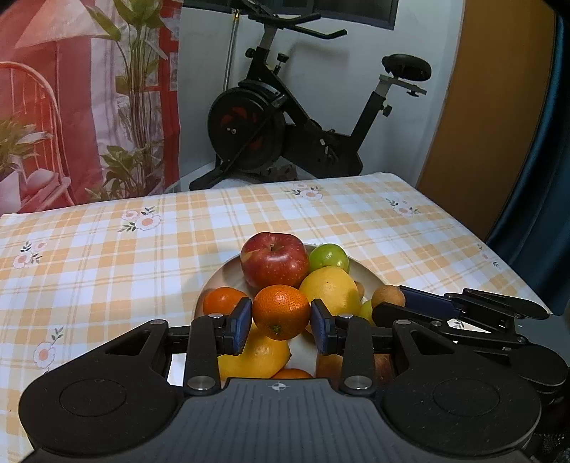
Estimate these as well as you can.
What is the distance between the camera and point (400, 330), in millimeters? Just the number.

88

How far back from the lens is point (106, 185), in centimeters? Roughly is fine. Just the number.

65

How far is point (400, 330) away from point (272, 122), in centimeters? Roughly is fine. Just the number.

124

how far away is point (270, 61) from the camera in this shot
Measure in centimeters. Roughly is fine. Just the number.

106

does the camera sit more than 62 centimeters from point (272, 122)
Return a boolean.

True

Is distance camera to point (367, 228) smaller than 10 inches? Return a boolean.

False

